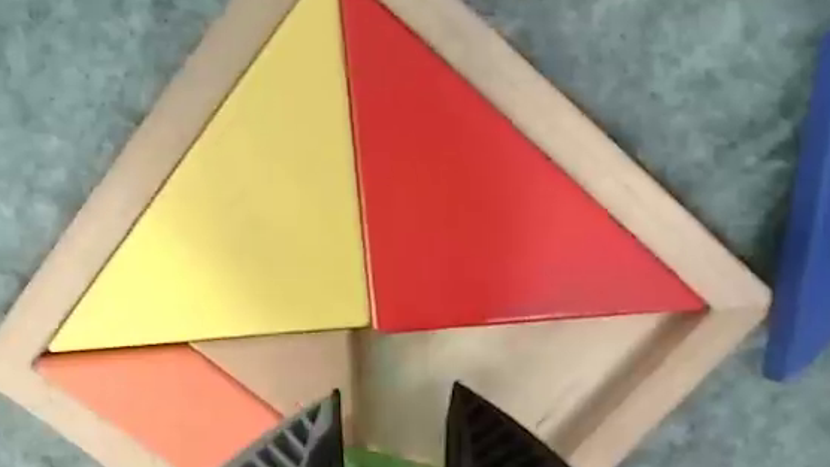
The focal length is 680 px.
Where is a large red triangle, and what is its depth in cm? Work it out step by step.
Pixel: (481, 234)
Opposite edges: (373, 303), (525, 139)
Span in pixels = √((525 - 373)² + (303 - 139)²) = 224 px
Actual span ≈ 4.4 cm
Distance = focal length · actual span / span in pixels = 680 · 4.4 / 224 = 13.4 cm
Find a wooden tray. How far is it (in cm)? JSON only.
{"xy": [590, 384], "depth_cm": 15.0}
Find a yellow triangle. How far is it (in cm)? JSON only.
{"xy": [245, 246], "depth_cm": 13.4}
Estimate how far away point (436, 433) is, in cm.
15.3
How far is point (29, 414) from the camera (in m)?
0.150
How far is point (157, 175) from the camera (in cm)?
12.9
